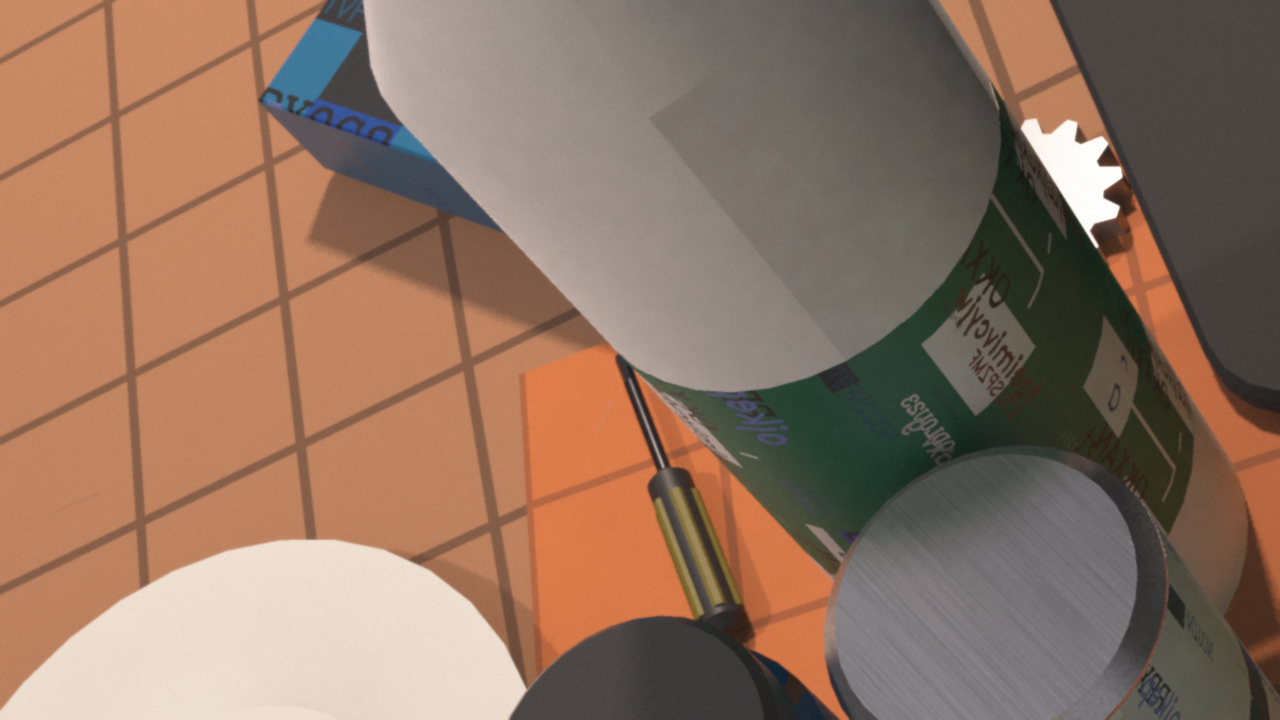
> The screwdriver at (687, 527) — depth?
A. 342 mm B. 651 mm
B. 651 mm
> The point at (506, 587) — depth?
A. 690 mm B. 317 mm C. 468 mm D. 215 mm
A. 690 mm
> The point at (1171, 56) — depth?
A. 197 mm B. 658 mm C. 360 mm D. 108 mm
B. 658 mm
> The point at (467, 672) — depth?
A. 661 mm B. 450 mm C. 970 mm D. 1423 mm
A. 661 mm
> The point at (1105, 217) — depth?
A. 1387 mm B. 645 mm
B. 645 mm
